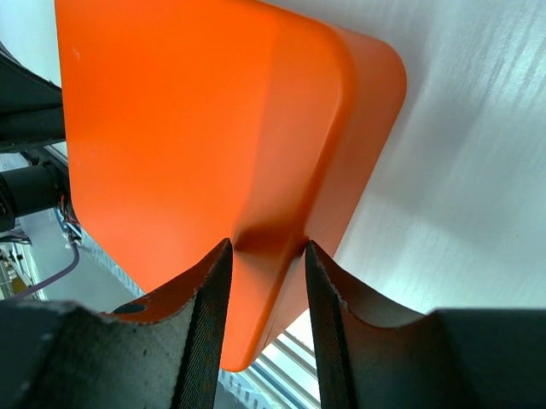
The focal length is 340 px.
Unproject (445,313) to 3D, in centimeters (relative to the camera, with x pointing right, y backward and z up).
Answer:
(1.7, -3.3, -1.1)

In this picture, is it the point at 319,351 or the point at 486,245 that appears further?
the point at 486,245

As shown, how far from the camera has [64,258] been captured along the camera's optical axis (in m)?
0.593

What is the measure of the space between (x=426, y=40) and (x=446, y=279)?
0.360 ft

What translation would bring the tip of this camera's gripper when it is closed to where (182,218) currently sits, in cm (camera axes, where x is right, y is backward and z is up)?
(-4.3, -1.7, 1.1)

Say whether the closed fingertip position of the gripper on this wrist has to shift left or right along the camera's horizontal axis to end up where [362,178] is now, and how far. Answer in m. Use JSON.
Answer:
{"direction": "right", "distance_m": 0.044}

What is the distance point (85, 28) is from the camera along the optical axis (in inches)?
6.66

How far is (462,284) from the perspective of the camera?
15.7 centimetres

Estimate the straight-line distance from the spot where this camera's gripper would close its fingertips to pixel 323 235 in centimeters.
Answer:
2.6

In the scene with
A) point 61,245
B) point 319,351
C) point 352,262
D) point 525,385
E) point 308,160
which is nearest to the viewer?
point 525,385

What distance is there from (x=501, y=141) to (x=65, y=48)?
224 mm

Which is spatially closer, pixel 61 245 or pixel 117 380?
pixel 117 380

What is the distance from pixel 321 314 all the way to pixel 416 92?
108 mm

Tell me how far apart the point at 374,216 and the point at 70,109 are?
196 millimetres

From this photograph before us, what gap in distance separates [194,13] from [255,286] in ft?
0.370

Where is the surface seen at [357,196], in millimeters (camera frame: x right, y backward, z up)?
(42, -168, 4)

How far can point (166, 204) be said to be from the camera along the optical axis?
0.563 feet

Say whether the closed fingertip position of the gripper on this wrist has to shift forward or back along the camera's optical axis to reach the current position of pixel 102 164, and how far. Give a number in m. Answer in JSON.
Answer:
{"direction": "forward", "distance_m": 0.053}

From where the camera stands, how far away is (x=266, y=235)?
134 millimetres

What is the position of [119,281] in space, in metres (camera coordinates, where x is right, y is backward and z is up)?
(-0.211, -0.452, -0.106)

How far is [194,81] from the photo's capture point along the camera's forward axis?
0.439 ft

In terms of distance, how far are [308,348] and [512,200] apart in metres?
0.173

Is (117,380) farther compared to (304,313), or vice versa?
(304,313)

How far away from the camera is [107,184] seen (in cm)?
20.6

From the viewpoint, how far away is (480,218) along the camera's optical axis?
14.4 centimetres

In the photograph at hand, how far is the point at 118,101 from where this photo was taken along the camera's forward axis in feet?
0.563

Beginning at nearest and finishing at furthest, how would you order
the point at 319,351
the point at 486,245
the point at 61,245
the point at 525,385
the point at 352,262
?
the point at 525,385 < the point at 319,351 < the point at 486,245 < the point at 352,262 < the point at 61,245
